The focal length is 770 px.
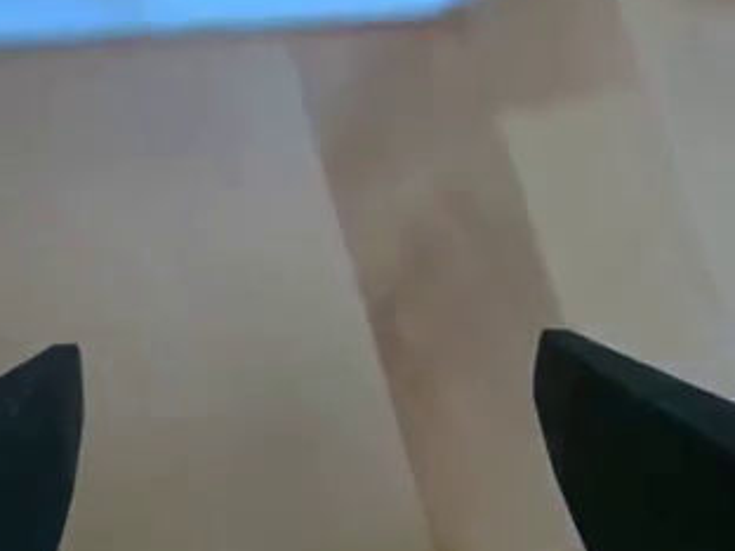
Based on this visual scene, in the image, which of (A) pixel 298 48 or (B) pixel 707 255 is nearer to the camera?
(A) pixel 298 48

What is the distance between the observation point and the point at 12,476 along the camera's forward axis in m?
0.075

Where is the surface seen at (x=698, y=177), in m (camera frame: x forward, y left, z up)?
(0.213, -0.083, 0.025)

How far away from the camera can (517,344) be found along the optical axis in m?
0.180

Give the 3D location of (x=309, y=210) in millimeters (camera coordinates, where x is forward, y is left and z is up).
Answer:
(164, 13, 14)

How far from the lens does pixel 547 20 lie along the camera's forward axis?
202mm

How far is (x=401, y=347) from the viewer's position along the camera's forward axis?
0.168 meters

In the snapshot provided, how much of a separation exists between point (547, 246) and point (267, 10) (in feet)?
0.277

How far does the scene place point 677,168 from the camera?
0.689ft

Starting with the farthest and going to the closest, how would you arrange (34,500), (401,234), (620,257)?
1. (620,257)
2. (401,234)
3. (34,500)

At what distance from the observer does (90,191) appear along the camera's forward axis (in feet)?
0.475

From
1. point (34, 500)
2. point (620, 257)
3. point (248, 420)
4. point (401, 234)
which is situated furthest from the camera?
point (620, 257)

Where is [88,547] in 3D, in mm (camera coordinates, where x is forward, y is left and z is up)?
(134, 51, -50)

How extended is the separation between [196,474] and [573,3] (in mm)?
151

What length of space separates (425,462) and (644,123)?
10.6 centimetres

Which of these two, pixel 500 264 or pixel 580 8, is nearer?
pixel 500 264

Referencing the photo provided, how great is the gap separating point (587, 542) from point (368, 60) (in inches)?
4.64

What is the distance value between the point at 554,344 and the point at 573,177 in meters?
0.095

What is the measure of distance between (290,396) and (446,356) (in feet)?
0.121

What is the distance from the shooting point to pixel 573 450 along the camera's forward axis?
0.097 metres

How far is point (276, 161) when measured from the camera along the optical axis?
163mm

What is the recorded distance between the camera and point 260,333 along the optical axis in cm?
15.5

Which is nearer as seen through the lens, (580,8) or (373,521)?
(373,521)
